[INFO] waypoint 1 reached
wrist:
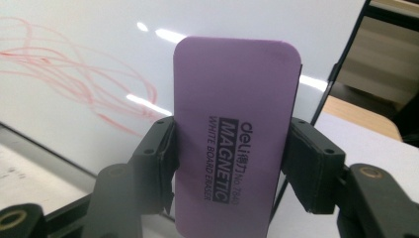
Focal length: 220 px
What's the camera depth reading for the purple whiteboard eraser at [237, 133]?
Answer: I'd say 84 mm.
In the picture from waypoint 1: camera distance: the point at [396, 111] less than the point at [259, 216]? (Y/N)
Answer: N
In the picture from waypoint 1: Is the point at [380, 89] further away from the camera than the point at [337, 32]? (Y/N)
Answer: Y
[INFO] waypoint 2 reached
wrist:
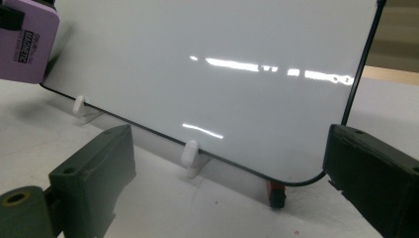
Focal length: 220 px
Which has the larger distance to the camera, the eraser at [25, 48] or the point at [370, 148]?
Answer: The eraser at [25, 48] sits farther back.
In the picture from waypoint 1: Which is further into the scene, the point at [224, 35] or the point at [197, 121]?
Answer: The more distant is the point at [224, 35].
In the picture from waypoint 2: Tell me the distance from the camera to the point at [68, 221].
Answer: The camera is 62 mm from the point at [68, 221].
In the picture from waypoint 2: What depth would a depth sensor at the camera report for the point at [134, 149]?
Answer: Maybe 229 mm.
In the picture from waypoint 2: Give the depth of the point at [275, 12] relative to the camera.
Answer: Approximately 172 mm.
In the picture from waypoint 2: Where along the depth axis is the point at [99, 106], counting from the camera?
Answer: It's roughly 247 mm from the lens.
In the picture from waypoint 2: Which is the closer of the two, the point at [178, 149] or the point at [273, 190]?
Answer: The point at [273, 190], by the look of it.
